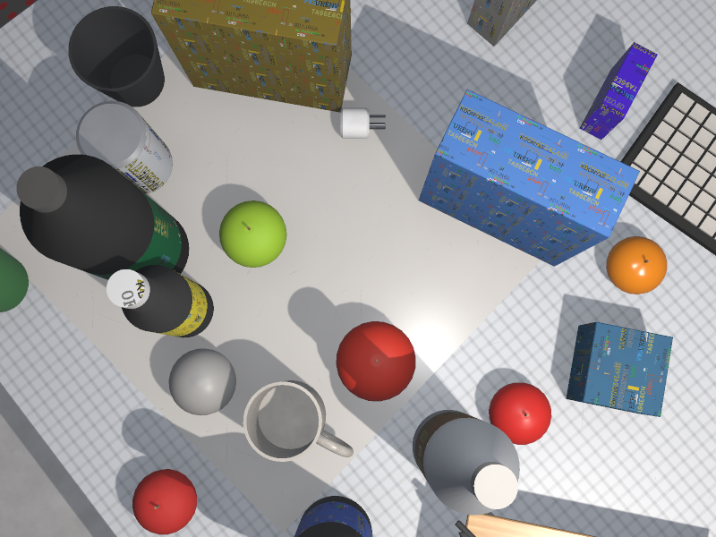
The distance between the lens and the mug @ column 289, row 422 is 87.5 cm.
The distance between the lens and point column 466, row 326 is 89.1 cm.
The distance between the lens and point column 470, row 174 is 71.6 cm.
